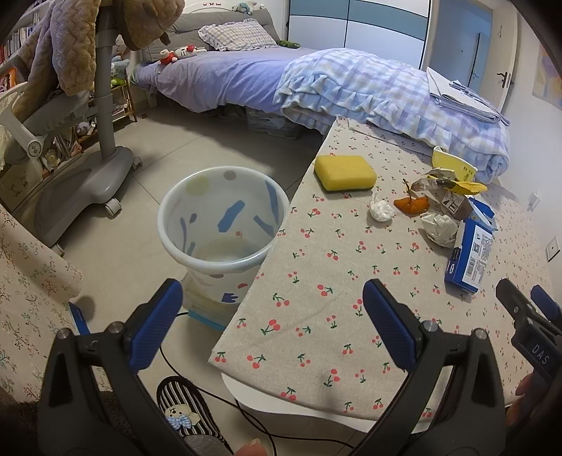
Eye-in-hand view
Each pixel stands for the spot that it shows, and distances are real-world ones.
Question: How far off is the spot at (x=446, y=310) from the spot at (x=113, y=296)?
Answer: Roughly 73.6 centimetres in a straight line.

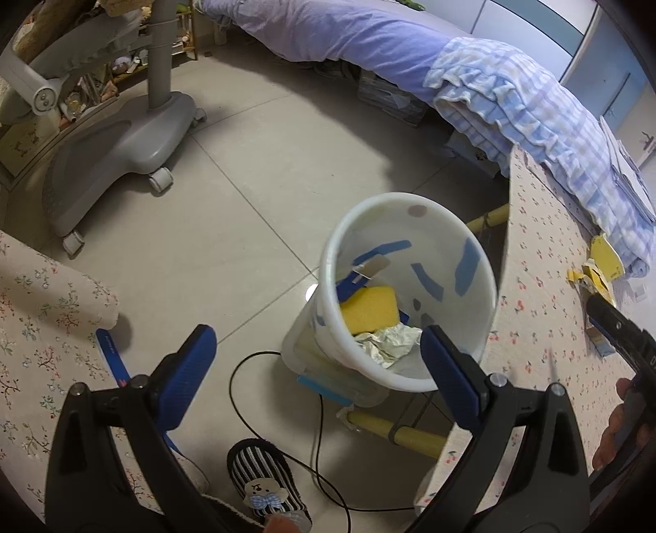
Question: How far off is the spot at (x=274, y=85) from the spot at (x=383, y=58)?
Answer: Roughly 49.7 centimetres in a straight line.

